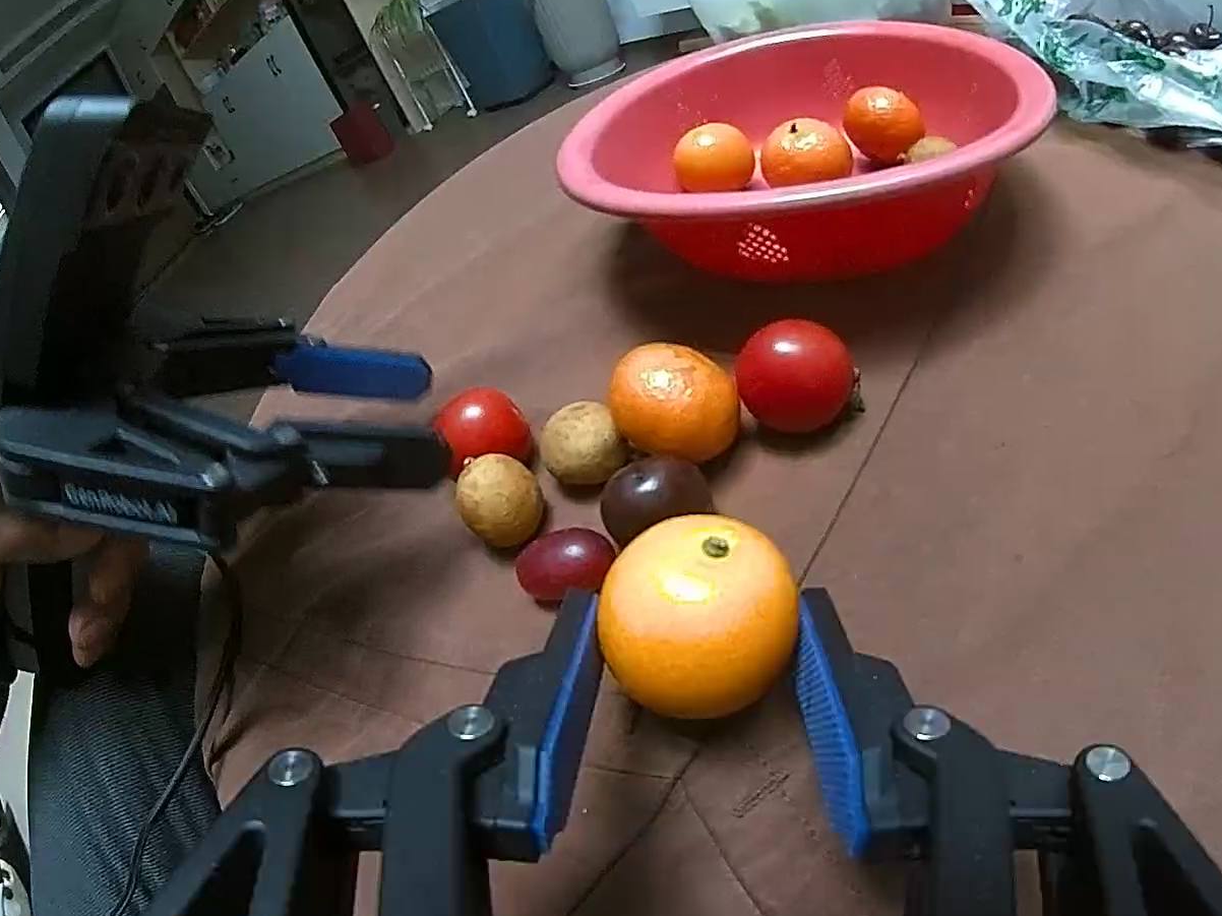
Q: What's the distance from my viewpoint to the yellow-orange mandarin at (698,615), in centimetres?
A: Seen from the camera, the yellow-orange mandarin at (698,615) lies at a depth of 10.0 centimetres.
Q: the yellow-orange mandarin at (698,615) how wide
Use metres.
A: The span of the yellow-orange mandarin at (698,615) from edge to edge is 0.036 metres.
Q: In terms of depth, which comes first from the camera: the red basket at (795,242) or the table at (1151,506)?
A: The nearer to the camera, of the red basket at (795,242) and the table at (1151,506), is the table.
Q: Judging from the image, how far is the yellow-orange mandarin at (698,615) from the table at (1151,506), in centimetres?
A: The Euclidean distance from the yellow-orange mandarin at (698,615) to the table at (1151,506) measures 12.0 centimetres.
